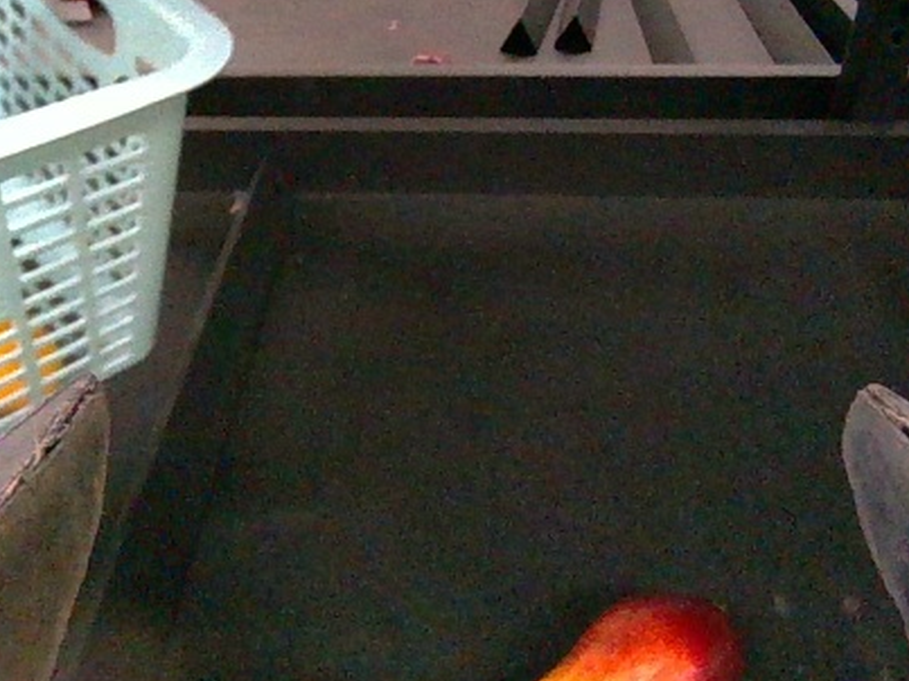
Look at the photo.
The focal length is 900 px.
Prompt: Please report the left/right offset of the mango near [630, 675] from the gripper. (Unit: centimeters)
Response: Looks like 9.8 cm right.

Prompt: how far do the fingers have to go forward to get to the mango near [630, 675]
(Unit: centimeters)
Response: I'd say 17.7 cm.

